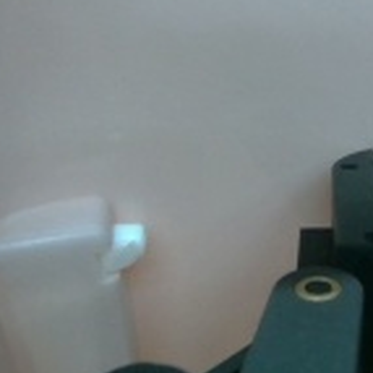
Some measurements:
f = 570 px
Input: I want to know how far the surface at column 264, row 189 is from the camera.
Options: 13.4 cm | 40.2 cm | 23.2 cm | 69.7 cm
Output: 13.4 cm
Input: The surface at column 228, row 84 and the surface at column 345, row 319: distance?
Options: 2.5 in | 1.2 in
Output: 2.5 in
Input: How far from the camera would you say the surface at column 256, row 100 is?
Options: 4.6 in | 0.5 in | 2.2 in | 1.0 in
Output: 4.6 in
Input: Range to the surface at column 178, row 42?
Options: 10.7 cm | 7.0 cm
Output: 10.7 cm
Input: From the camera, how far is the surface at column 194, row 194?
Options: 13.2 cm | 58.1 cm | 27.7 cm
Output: 13.2 cm
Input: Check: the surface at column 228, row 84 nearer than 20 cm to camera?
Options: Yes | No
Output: Yes
